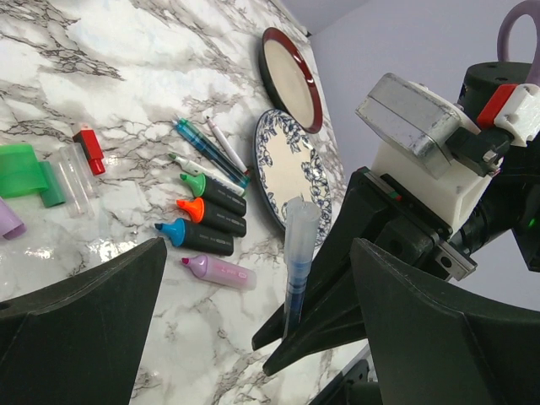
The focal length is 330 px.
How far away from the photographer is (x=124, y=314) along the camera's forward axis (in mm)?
110

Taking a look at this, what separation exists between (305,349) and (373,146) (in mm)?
652

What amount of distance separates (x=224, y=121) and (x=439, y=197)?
317mm

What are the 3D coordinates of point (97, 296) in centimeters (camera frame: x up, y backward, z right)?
(-2.6, -9.3, -5.0)

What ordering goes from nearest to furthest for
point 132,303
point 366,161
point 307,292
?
point 132,303 < point 307,292 < point 366,161

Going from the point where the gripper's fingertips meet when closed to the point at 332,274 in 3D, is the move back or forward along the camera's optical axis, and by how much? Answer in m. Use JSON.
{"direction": "forward", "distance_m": 0.043}

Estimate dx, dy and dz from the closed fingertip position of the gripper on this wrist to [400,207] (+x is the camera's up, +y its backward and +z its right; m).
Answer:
(0.018, -0.023, 0.073)

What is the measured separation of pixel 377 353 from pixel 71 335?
0.097 metres

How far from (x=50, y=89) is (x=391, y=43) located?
2.435 feet

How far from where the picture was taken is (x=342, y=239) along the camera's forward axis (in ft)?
0.620

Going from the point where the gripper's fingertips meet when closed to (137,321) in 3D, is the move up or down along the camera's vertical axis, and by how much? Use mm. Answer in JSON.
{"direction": "down", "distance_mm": 23}

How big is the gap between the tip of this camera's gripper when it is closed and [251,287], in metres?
0.243

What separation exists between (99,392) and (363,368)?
1.772ft

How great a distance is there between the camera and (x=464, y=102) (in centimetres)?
19.5

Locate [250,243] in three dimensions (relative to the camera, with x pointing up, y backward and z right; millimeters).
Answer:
(-45, -401, -27)

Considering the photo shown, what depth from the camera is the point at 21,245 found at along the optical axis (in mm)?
206

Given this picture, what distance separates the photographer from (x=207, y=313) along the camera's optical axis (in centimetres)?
31.6

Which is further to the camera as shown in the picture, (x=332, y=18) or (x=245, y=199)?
(x=332, y=18)

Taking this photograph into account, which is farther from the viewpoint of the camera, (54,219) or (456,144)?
(54,219)

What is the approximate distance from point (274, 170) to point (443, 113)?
1.177 ft

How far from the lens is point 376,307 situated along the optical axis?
118mm

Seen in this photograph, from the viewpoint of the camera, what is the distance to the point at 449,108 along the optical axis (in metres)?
0.129

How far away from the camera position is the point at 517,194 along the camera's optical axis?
0.734 ft

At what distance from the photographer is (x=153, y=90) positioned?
336 millimetres

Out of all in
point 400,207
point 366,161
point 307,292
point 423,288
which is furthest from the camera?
point 366,161

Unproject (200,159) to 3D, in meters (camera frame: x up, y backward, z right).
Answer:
(0.052, -0.367, -0.080)

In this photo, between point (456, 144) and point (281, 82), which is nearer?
point (456, 144)
